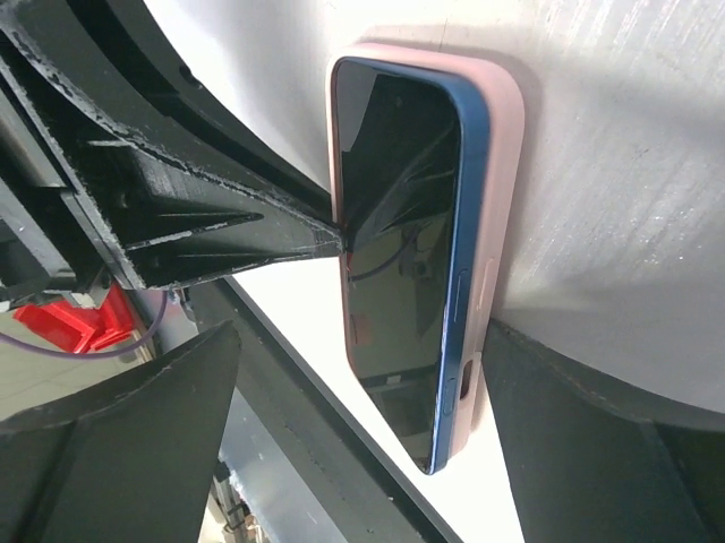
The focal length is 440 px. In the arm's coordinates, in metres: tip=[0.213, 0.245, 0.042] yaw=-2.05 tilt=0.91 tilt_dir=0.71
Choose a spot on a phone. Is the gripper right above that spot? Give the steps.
Phone: pixel (360, 333)
Spot straight below the gripper: (392, 311)
Offset right in the picture ~ -0.020 m
Offset up in the picture ~ -0.024 m
Picture right, in the arm's axes = (cos(yaw), sin(yaw)) = (cos(-2.05), sin(-2.05)) = (-0.461, -0.887)
Picture up, in the arm's axes = (-sin(yaw), cos(yaw)) = (0.887, -0.461)
Move = offset right * picture right + offset up * picture up = -0.020 * (-0.461, -0.887) + (-0.024) * (0.887, -0.461) = (-0.012, 0.029) m
Goal = tip + move = (0.213, 0.245) + (-0.012, 0.029) = (0.201, 0.274) m
Distance to move = sqrt((-0.012)**2 + 0.029**2) = 0.031 m
Lined up (within 0.02 m)? 0.031 >= 0.02, so no
